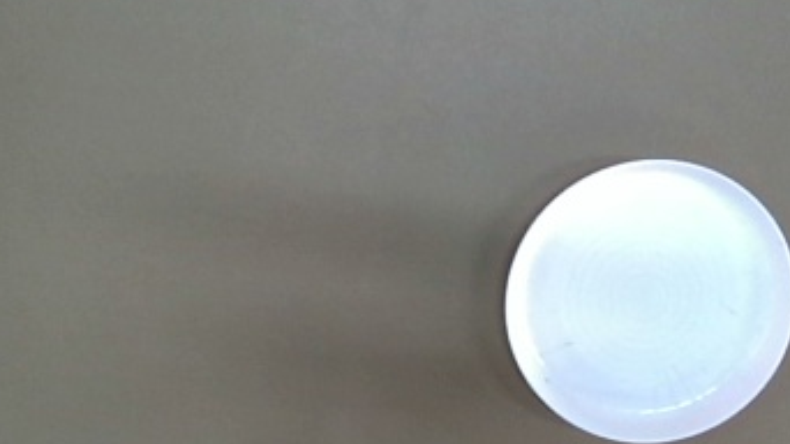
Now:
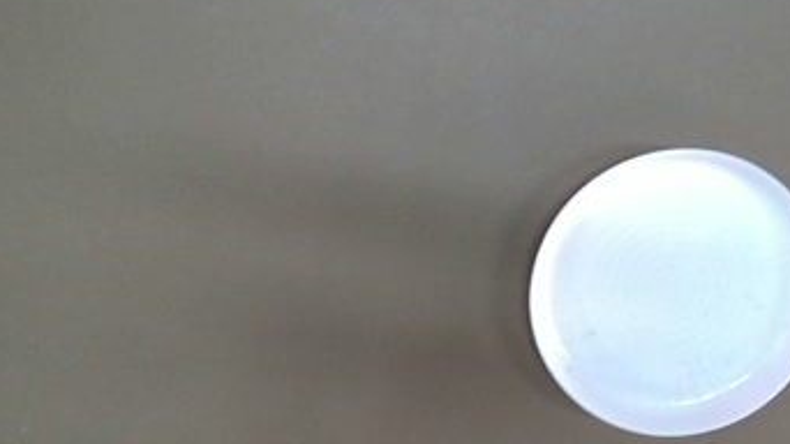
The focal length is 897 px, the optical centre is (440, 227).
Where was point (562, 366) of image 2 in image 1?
[541, 377]
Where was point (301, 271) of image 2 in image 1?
[281, 291]
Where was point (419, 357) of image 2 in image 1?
[399, 372]
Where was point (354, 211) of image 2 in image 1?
[331, 230]
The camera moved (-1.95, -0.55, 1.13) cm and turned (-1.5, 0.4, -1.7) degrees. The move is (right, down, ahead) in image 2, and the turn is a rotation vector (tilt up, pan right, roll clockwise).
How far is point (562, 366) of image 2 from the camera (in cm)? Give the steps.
Same point in image 1: (541, 377)
Lens distortion: small
Without the rotation = (541, 377) rotated by (1.5, -0.4, 1.7) degrees = (530, 356)
Shift in x = 530 − 562 = -32 px
Pixels from centre = 530 − 440 = 90 px
Depth = (focal length × move right − pixels from centre × move ahead) ÷ shift = (897 × (-1.95) − 90 × 1.13) ÷ (-32) = (-1749.15 − 101.7) ÷ (-32) = -1850.85 ÷ (-32) = 57.8 cm
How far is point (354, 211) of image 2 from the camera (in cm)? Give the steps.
Same point in image 1: (331, 230)
Lens distortion: small
Without the rotation = (331, 230) rotated by (1.5, -0.4, 1.7) degrees = (325, 203)
Shift in x = 325 − 354 = -29 px
Pixels from centre = 325 − 440 = -115 px
Depth = (focal length × move right − pixels from centre × move ahead) ÷ shift = (897 × (-1.95) − (-115) × 1.13) ÷ (-29) = (-1749.15 − (-129.95)) ÷ (-29) = -1619.2 ÷ (-29) = 55.8 cm
